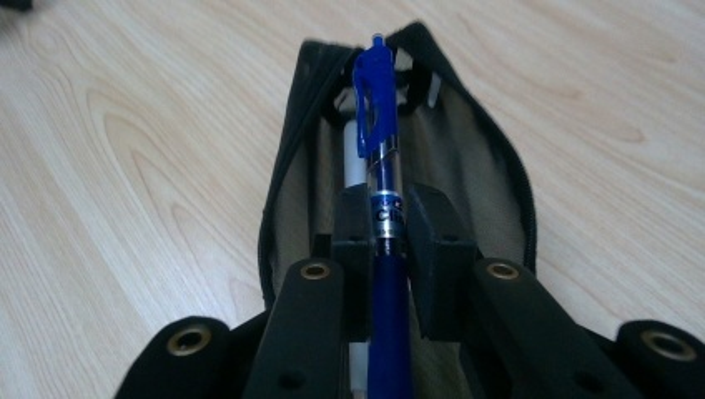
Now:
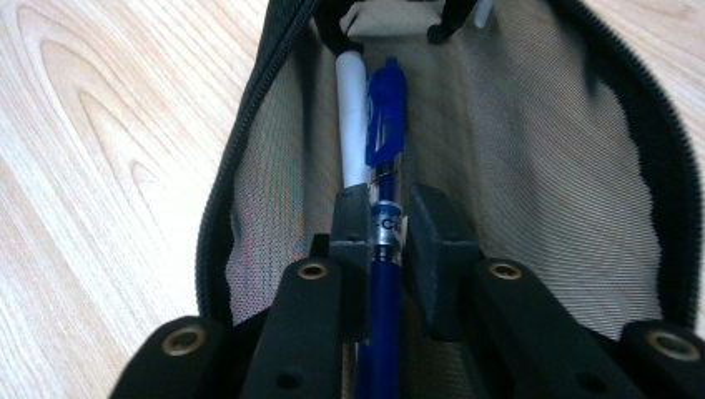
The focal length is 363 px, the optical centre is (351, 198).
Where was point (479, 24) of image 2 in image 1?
[431, 104]
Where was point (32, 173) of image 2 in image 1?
[93, 214]
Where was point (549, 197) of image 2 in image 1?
[490, 224]
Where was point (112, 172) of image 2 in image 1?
[157, 212]
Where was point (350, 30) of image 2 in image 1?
[340, 107]
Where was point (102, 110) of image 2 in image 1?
[150, 165]
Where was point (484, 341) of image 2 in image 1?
on the gripper
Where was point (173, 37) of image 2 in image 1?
[207, 111]
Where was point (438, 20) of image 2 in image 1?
[404, 100]
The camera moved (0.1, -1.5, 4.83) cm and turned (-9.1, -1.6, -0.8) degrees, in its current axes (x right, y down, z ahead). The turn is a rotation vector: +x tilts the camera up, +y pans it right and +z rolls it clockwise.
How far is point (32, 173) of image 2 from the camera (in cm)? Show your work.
In image 1: (93, 214)
Lens distortion: small
Without the rotation = (93, 214) rotated by (9.1, 1.6, 0.8) degrees = (107, 153)
Disparity in x = 107 − 32 = 75 px
Pixels from centre = 107 − 351 = -244 px
Depth = (focal length × move right − pixels from centre × move ahead) ÷ disparity = (363 × 0.1 − (-244) × 4.83) ÷ 75 = (36.3 − (-1178.52)) ÷ 75 = 1214.82 ÷ 75 = 16.2 cm
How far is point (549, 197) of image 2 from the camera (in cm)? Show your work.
In image 1: (490, 224)
Lens distortion: small
Without the rotation = (490, 224) rotated by (9.1, 1.6, 0.8) degrees = (502, 168)
Disparity in x = 502 − 549 = -47 px
Pixels from centre = 502 − 351 = 151 px
Depth = (focal length × move right − pixels from centre × move ahead) ÷ disparity = (363 × 0.1 − 151 × 4.83) ÷ (-47) = (36.3 − 729.33) ÷ (-47) = -693.03 ÷ (-47) = 14.7 cm
